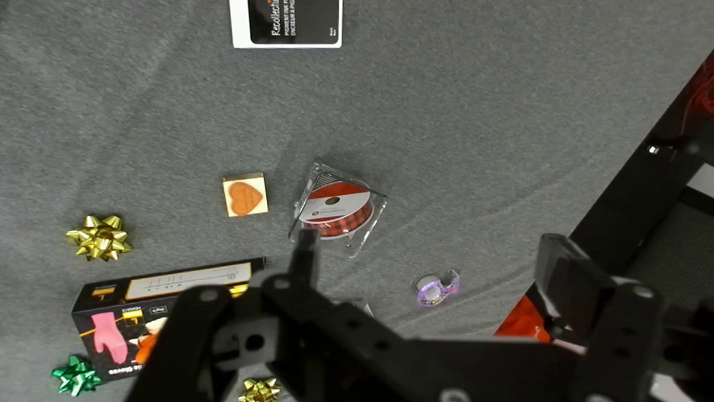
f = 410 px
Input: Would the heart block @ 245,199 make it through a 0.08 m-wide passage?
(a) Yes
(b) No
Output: (a) Yes
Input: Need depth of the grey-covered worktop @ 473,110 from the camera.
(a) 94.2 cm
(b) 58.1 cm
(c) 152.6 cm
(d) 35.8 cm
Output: (b) 58.1 cm
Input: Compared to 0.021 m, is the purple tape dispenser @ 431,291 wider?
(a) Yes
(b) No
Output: (a) Yes
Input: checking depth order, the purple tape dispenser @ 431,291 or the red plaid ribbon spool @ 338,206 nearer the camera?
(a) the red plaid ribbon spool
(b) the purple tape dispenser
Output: (a) the red plaid ribbon spool
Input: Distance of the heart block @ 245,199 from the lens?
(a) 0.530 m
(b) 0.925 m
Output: (a) 0.530 m
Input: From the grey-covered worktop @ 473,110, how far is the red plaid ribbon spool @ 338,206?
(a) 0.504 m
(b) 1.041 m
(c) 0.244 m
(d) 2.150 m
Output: (c) 0.244 m
